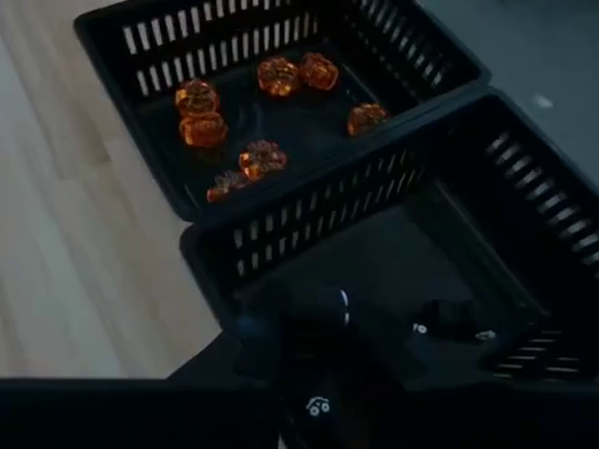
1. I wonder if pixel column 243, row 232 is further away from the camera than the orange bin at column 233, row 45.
No.
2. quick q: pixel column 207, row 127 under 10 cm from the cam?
No.
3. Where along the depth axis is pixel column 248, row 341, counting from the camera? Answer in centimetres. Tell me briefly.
Pixel column 248, row 341 lies at roughly 6.9 cm from the camera.
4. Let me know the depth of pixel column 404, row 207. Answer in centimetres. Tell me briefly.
From where the picture was taken, pixel column 404, row 207 is about 21.3 cm away.
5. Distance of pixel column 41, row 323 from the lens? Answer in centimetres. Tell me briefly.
The distance from the camera to pixel column 41, row 323 is 16.2 cm.
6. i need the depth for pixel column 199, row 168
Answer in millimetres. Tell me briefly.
Measured from the camera, pixel column 199, row 168 is 199 mm away.
